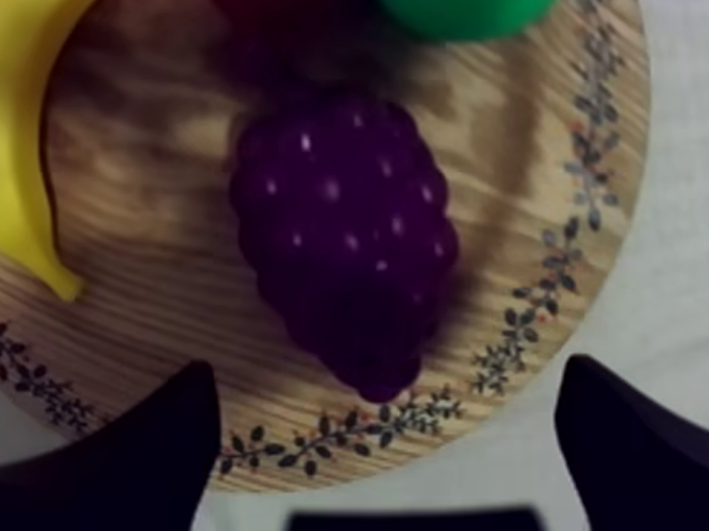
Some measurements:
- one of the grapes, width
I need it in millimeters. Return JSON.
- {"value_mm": 63}
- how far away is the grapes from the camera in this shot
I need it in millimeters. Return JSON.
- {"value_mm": 162}
